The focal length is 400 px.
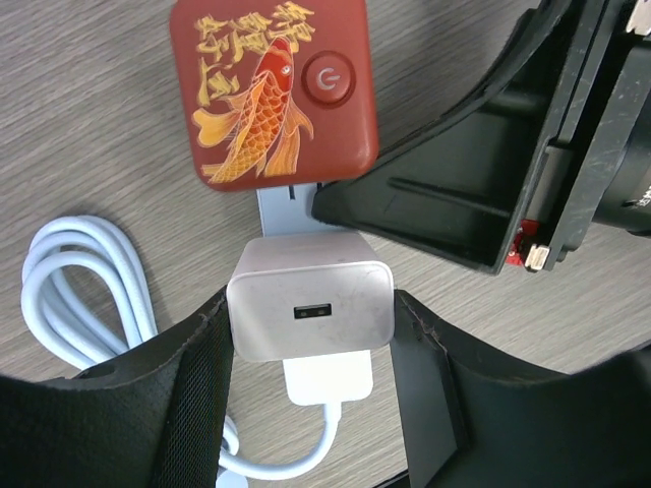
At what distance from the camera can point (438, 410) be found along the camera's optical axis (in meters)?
0.09

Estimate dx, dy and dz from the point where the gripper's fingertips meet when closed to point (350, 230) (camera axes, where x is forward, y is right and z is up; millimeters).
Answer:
(16, 13, 25)

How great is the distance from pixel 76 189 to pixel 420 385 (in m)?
0.20

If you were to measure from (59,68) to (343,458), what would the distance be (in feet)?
0.98

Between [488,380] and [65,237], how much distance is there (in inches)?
8.26

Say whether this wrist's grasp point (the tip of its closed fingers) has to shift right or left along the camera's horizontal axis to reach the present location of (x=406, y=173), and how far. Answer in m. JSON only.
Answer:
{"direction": "right", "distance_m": 0.033}

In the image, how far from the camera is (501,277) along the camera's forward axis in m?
0.27

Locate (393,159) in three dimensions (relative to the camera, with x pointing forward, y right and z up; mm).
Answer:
(149, 25, 32)

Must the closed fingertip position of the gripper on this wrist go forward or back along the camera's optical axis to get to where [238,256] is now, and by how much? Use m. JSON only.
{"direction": "forward", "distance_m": 0.086}

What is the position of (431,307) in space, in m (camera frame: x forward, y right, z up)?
(0.268, 0.071, -0.041)

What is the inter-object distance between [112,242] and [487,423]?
0.20m

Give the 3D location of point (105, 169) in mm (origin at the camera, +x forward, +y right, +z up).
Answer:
(210, -117, 41)

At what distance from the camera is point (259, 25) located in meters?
0.10

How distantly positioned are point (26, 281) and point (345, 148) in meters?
0.18

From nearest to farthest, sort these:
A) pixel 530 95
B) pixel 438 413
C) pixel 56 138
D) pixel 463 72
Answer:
pixel 438 413 → pixel 530 95 → pixel 56 138 → pixel 463 72

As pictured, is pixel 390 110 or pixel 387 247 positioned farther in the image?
pixel 387 247

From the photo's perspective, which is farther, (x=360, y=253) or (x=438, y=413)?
(x=360, y=253)

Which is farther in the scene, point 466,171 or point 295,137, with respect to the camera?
point 466,171

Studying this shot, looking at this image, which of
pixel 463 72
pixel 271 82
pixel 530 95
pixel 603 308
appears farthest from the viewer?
pixel 603 308

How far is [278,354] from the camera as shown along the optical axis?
13.5cm

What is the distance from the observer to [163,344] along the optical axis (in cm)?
9.2

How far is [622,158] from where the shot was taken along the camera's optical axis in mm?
134

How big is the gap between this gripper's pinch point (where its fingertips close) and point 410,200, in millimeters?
50

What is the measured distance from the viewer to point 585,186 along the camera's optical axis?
0.433 feet

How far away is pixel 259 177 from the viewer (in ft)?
0.38

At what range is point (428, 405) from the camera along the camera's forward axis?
9.5 centimetres

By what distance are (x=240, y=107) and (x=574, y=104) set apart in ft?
0.34
